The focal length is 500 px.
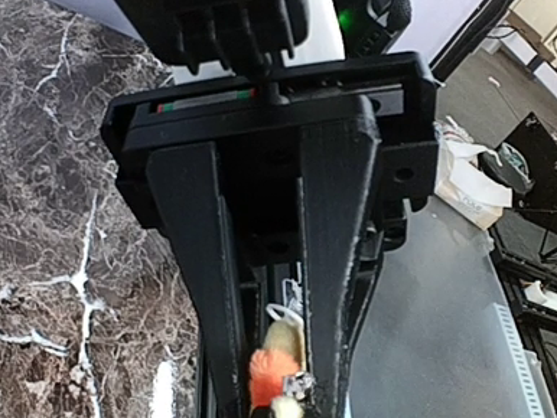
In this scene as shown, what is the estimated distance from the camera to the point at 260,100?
13.5 cm

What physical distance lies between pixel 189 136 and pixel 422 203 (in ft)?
0.298

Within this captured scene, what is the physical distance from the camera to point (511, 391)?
613 millimetres

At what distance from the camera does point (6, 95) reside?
46.6 cm

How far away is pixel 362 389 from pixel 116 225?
0.294 meters

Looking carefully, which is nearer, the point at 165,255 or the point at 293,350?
the point at 293,350

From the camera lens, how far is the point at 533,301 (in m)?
0.788

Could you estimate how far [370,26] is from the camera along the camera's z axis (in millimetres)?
225

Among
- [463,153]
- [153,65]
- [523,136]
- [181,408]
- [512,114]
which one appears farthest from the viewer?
[512,114]

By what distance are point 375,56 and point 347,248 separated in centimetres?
6.3

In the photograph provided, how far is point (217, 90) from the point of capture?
0.143m

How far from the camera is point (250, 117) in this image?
13.2cm

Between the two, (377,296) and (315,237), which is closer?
(315,237)

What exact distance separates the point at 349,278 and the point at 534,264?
0.889m

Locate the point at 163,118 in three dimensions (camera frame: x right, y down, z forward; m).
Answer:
(-0.033, -0.026, 0.138)

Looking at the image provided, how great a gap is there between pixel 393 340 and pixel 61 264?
0.371 meters

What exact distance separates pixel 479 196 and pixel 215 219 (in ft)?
2.614

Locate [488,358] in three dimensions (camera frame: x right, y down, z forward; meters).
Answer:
(0.293, 0.213, 0.634)

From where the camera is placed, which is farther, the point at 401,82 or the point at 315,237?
the point at 401,82

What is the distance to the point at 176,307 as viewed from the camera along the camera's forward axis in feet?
1.413

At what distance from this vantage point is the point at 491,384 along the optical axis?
601 mm

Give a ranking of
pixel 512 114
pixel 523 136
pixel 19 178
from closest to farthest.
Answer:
pixel 19 178
pixel 523 136
pixel 512 114

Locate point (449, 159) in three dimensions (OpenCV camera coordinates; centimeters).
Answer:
(30.2, -8.4, 83.8)
